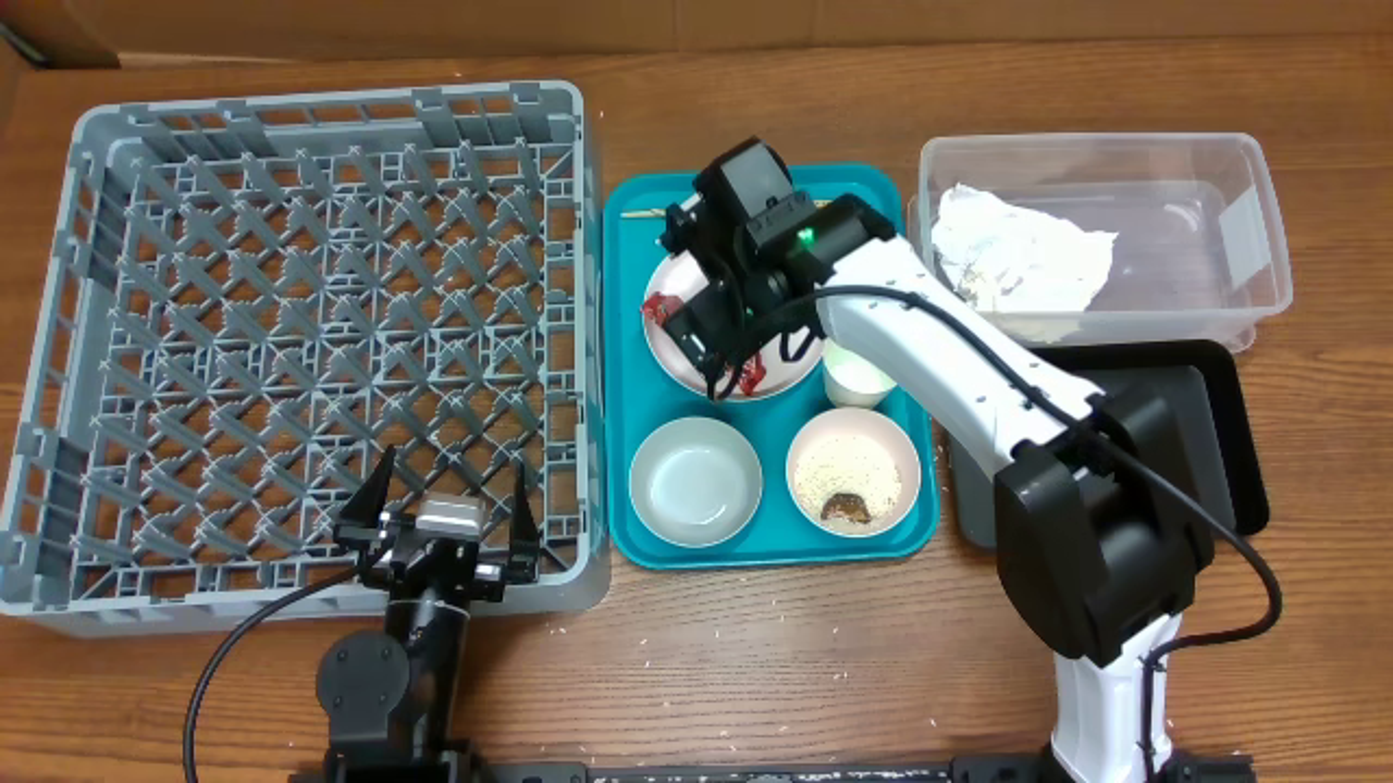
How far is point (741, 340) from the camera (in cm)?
79.2
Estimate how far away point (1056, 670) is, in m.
0.614
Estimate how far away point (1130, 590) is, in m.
0.501
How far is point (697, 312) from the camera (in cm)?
78.4
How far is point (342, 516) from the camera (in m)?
0.694
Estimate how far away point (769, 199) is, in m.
0.677
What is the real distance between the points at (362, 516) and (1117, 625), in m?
0.489
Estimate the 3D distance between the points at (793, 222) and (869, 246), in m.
0.087
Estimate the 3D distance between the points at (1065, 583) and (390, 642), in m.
0.389
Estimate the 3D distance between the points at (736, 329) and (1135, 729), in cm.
39.4
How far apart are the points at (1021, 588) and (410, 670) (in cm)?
35.8
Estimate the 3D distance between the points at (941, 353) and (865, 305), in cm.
5.9
